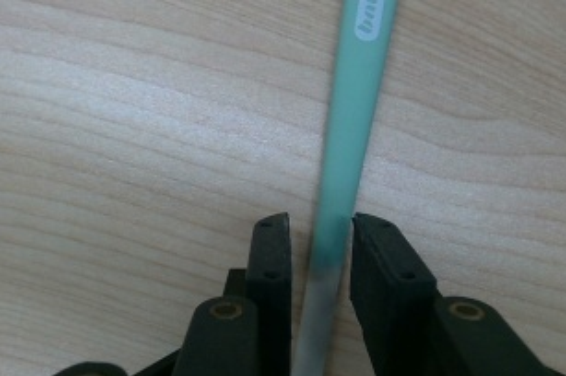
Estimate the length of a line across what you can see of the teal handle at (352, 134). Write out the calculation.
Actual size ≈ 1.1 cm
Edge pixels: (327, 130), (367, 137)
Size in pixels = √((367 - 327)² + (137 - 130)²) = 41 px
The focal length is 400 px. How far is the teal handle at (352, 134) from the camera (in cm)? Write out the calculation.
Distance from the camera = focal length × actual size / size in pixels = 400 × 1.1 / 41 = 10.7 cm
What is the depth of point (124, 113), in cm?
11.6
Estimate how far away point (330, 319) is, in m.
0.119
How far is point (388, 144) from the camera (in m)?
0.118
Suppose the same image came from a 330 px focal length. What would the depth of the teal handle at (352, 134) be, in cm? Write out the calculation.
Distance from the camera = focal length × actual size / size in pixels = 330 × 1.1 / 41 = 8.9 cm
